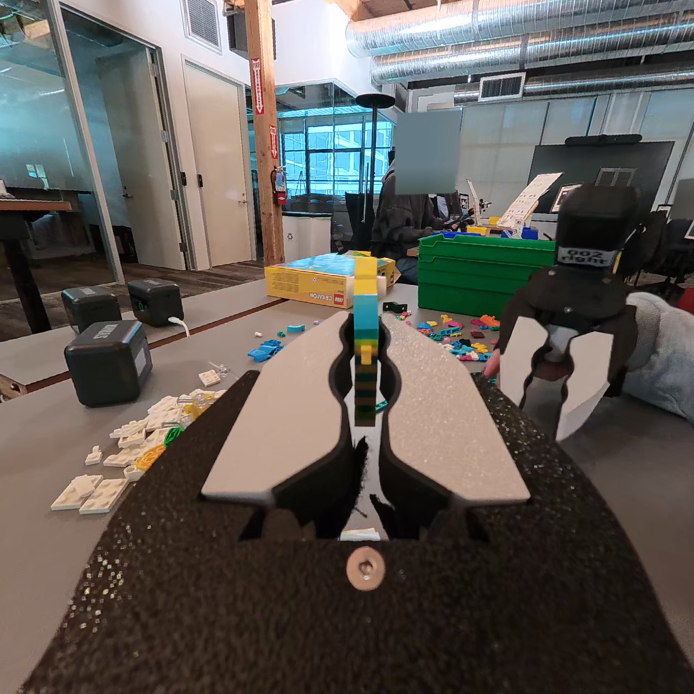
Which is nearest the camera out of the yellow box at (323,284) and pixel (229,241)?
yellow box at (323,284)

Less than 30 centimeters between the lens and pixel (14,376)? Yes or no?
No.

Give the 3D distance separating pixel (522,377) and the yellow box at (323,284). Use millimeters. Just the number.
438

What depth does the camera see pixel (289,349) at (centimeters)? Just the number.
10.6

